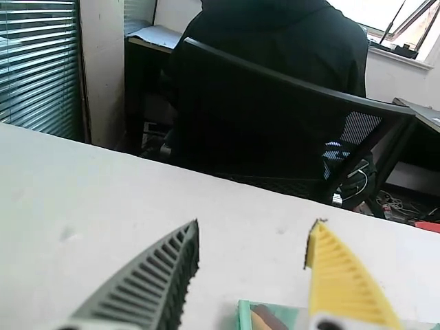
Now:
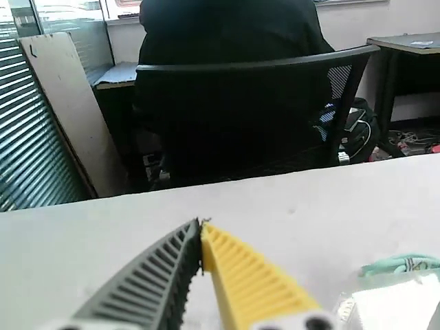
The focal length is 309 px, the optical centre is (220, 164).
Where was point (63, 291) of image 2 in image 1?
[42, 223]
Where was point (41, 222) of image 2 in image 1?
[39, 148]
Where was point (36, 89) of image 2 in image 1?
[74, 17]
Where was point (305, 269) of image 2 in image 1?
[277, 291]
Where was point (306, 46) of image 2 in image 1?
[346, 83]
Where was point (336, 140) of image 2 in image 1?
[336, 181]
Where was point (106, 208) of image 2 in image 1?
[106, 160]
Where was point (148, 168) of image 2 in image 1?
[146, 135]
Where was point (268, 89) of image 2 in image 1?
[298, 110]
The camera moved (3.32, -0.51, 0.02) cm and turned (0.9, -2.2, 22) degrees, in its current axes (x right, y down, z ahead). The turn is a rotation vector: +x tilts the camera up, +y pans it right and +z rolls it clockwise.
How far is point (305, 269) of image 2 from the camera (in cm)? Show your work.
In image 1: (277, 291)
Lens distortion: small
With the camera's turn undone = (277, 291) rotated by (-0.9, 2.2, -22) degrees = (335, 265)
Parallax in x = 335 - 305 = 30 px
Pixels from centre = 335 - 220 = 115 px
Depth = (focal length * move right - pixels from centre * move ahead) / parallax = (309 * 3.32 - 115 * 0.02) / 30 = (1025.88 - 2.3) / 30 = 1023.58 / 30 = 34.1 cm
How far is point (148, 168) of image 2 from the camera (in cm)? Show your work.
In image 1: (146, 135)
Lens distortion: small
With the camera's turn undone = (146, 135) rotated by (-0.9, 2.2, -22) degrees = (154, 167)
Parallax in x = 154 - 148 = 6 px, too small to triangulate
Estimated depth ~ 174.7 cm
